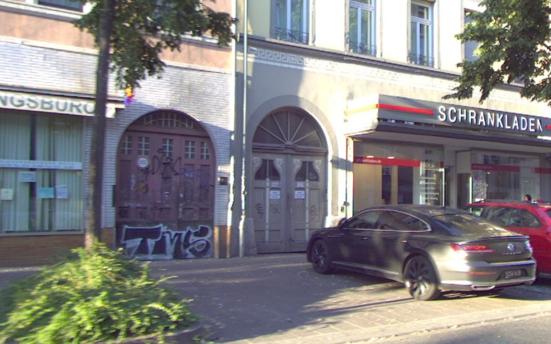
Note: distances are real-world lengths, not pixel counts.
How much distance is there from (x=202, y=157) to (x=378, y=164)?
7.40 meters

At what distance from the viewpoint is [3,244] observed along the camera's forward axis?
35.1 ft

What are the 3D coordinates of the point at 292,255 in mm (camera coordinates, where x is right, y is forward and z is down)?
(421, 12443, 1923)

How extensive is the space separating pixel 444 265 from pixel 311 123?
837 centimetres

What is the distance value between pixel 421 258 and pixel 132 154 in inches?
284

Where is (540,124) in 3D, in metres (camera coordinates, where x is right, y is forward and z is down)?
(8.67, 16.67, -1.52)

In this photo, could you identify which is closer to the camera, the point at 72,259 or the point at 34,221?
the point at 72,259

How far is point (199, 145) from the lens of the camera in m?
13.0

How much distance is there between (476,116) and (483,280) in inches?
355

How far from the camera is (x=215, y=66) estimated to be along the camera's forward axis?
42.4 feet

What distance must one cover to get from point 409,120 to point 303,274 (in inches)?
289

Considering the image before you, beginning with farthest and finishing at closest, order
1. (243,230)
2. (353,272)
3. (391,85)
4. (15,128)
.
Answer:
(391,85) > (243,230) > (15,128) > (353,272)

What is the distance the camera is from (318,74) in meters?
14.4

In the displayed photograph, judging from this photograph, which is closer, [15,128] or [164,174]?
[15,128]

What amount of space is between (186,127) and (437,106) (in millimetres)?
6980

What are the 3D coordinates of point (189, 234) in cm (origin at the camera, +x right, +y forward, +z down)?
(-210, 1284, 147)

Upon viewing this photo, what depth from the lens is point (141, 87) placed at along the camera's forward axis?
39.5ft

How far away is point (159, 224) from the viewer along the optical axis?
12.4 metres

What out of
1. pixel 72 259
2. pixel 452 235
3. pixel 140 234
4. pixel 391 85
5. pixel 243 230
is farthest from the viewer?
pixel 391 85

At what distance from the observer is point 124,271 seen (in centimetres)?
659

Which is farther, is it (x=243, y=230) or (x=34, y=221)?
(x=243, y=230)

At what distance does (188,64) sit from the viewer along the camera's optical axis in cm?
1259

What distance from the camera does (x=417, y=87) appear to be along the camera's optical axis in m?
16.0
